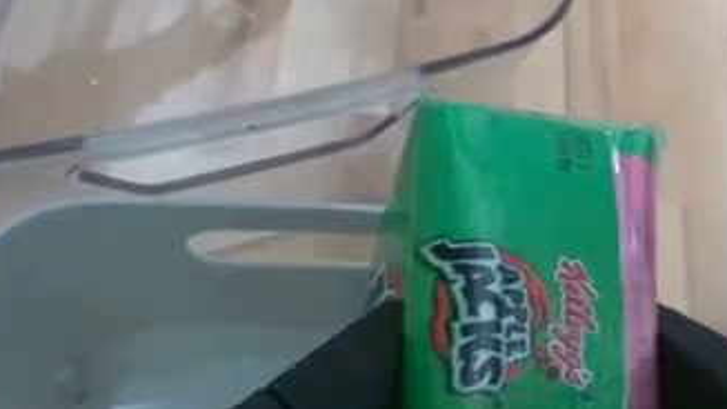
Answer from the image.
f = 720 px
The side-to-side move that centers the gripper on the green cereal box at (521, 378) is 0.004 metres left.
